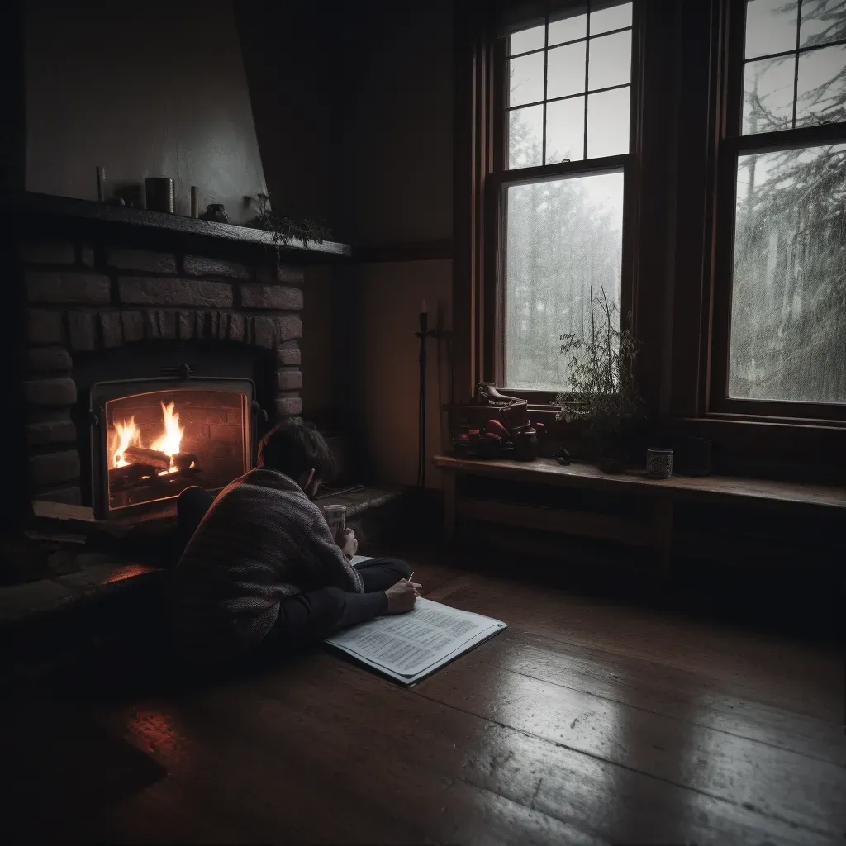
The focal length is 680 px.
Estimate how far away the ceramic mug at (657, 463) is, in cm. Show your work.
Endpoints: (659, 448), (659, 479)
Real span ~ 13.4 cm
Span in pixels = 479 - 448 = 31 px
Distance from the camera = focal length * real span / span in pixels = 680 * 13.4 / 31 = 293.9 cm
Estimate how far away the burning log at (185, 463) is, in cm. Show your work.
Endpoints: (172, 462), (198, 462)
Real span ~ 12.1 cm
Span in pixels = 198 - 172 = 26 px
Distance from the camera = focal length * real span / span in pixels = 680 * 12.1 / 26 = 316.5 cm
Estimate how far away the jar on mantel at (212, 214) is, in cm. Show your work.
Endpoints: (199, 216), (228, 221)
Real span ~ 12.6 cm
Span in pixels = sqrt((228 - 199)**2 + (221 - 216)**2) = 29 px
Distance from the camera = focal length * real span / span in pixels = 680 * 12.6 / 29 = 295.4 cm
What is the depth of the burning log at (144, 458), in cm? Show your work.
Endpoints: (123, 453), (171, 463)
Real span ~ 21.0 cm
Span in pixels = sqrt((171 - 123)**2 + (463 - 453)**2) = 49 px
Distance from the camera = focal length * real span / span in pixels = 680 * 21.0 / 49 = 291.4 cm
